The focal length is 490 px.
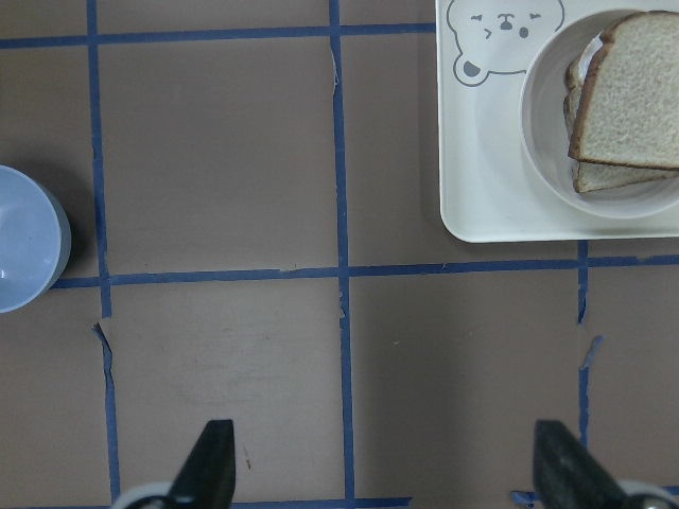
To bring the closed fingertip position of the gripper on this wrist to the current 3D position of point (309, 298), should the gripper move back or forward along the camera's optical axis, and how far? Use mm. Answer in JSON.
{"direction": "forward", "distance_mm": 335}

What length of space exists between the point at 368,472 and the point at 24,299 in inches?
14.64

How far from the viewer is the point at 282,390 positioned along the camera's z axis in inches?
19.63

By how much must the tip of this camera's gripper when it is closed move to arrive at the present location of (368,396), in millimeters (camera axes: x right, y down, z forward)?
(14, 84, 338)

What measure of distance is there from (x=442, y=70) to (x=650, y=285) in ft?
0.981

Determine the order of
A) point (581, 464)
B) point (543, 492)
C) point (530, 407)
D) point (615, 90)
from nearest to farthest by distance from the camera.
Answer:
1. point (581, 464)
2. point (543, 492)
3. point (615, 90)
4. point (530, 407)

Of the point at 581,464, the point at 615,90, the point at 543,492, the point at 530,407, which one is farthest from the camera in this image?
the point at 530,407

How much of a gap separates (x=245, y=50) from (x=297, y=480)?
43.6 centimetres

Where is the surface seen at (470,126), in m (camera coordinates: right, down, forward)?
(0.127, -0.129, 0.488)

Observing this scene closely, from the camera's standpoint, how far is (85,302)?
0.495 meters

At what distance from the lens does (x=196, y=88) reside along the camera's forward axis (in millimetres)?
487

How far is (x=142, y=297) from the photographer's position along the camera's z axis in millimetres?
495

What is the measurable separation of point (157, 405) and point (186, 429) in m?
0.038

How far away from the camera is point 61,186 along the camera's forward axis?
1.611ft

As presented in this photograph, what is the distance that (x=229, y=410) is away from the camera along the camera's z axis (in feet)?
1.638

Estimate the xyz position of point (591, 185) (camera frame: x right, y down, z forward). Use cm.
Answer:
(24.0, -6.9, 47.3)

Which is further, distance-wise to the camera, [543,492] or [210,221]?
[210,221]

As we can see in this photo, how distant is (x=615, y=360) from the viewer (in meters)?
0.490

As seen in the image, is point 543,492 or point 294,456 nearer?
point 543,492

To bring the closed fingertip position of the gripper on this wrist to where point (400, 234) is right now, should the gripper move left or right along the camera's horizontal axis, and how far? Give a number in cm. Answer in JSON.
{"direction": "right", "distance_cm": 4.6}

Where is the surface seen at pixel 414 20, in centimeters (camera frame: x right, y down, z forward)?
(7.1, -23.3, 48.5)

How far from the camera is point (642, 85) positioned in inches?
17.55

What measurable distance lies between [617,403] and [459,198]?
0.848 ft

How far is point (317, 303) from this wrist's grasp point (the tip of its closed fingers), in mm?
337

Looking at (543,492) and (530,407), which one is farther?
(530,407)

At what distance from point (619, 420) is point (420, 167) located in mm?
322

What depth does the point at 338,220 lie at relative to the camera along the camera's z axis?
49.2 cm
